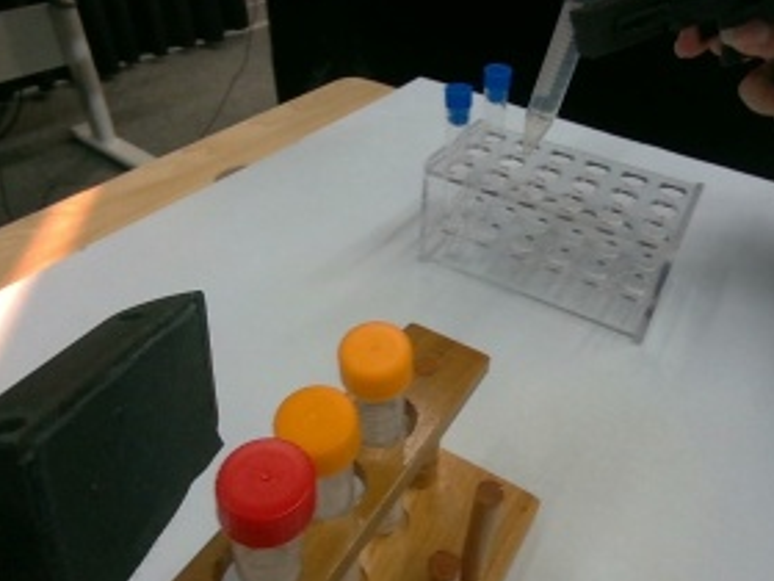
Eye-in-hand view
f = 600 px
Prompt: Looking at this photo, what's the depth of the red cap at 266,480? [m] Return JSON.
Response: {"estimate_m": 0.126}

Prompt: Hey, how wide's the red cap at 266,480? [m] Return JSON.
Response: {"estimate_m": 0.020}

